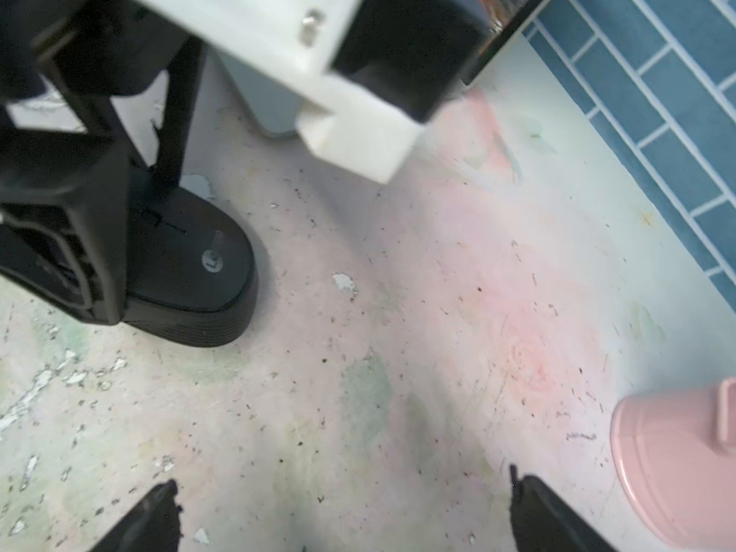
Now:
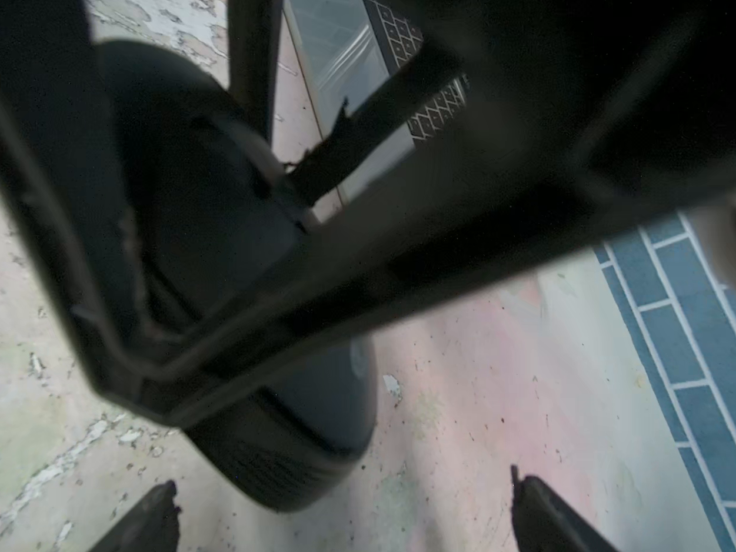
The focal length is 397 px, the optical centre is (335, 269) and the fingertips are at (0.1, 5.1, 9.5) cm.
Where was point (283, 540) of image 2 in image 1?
[249, 436]
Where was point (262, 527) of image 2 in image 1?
[225, 429]
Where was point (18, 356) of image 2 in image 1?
out of view
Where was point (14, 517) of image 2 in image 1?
out of view
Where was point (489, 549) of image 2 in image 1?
[480, 407]
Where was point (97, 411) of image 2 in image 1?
[40, 363]
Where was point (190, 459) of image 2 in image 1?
[140, 386]
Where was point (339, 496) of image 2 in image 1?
[302, 390]
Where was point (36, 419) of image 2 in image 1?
out of view
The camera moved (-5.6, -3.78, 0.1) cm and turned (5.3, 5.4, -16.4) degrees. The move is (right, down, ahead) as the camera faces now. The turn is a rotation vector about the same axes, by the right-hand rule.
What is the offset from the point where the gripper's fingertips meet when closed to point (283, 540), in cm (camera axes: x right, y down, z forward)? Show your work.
Same point in image 1: (249, 436)
Lens distortion: small
With the camera's turn undone = (249, 436) rotated by (-5.3, -5.4, 16.4) degrees = (152, 447)
Disparity in x = 152 - 283 = -131 px
Pixels from centre = 152 - 335 = -183 px
Depth = (focal length * move right - pixels from centre * move ahead) / disparity = (397 * (-5.6) - (-183) * 0.1) / (-131) = (-2223.2 - (-18.3)) / (-131) = -2204.9 / (-131) = 16.8 cm
Right of the camera: about -2.2 cm
Down from the camera: about 10.7 cm
Offset = (right, down, depth) - fingertips = (-2.2, 10.7, 16.8) - (0.1, 5.1, 9.5) = (-2.3, 5.6, 7.3) cm
Between the fingers? no
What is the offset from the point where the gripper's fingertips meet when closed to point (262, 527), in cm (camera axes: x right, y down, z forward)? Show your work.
Same point in image 1: (225, 429)
Lens distortion: small
With the camera's turn undone = (225, 429) rotated by (-5.3, -5.4, 16.4) degrees = (129, 433)
Disparity in x = 129 - 262 = -133 px
Pixels from centre = 129 - 335 = -206 px
Depth = (focal length * move right - pixels from centre * move ahead) / disparity = (397 * (-5.6) - (-206) * 0.1) / (-133) = (-2223.2 - (-20.6)) / (-133) = -2202.6 / (-133) = 16.6 cm
Right of the camera: about -3.1 cm
Down from the camera: about 10.1 cm
Offset = (right, down, depth) - fingertips = (-3.1, 10.1, 16.6) - (0.1, 5.1, 9.5) = (-3.2, 5.0, 7.1) cm
Between the fingers? no
